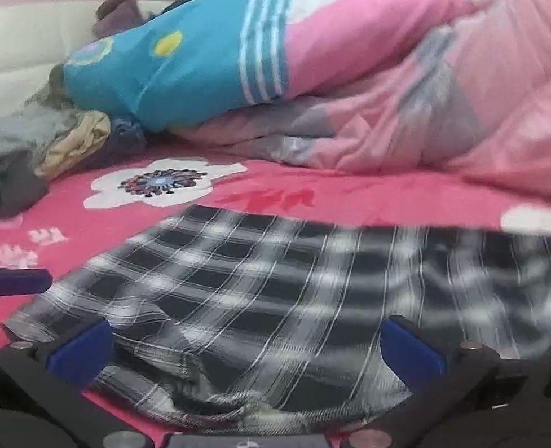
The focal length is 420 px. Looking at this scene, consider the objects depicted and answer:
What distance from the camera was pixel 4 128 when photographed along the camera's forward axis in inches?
26.11

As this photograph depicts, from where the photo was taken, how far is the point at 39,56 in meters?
0.982

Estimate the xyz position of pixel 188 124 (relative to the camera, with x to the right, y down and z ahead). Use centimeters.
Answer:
(-15.7, -17.9, 73.6)

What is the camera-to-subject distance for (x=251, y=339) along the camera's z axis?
26.4 cm

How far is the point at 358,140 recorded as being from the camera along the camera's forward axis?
61.3 centimetres

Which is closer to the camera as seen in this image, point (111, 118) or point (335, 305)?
point (335, 305)

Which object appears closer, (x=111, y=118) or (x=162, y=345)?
(x=162, y=345)

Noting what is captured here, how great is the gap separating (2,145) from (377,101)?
1.995 feet

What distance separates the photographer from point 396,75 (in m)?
0.607

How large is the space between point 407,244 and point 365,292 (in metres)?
0.087

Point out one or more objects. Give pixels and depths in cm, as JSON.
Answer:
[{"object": "blue pillow", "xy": [184, 58], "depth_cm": 66.8}, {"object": "pink flowered bedsheet", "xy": [365, 200], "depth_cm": 53.3}, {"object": "black-and-white plaid garment", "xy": [308, 284], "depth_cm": 34.0}]

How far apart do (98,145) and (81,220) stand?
0.252 m

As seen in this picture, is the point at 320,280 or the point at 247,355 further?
the point at 320,280

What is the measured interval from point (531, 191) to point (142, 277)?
495 millimetres

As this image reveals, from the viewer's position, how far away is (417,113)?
1.857ft

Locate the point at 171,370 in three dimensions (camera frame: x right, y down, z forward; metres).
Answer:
(-0.060, 0.087, 0.232)

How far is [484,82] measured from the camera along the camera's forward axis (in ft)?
1.763

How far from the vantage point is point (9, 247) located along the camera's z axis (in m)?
0.417
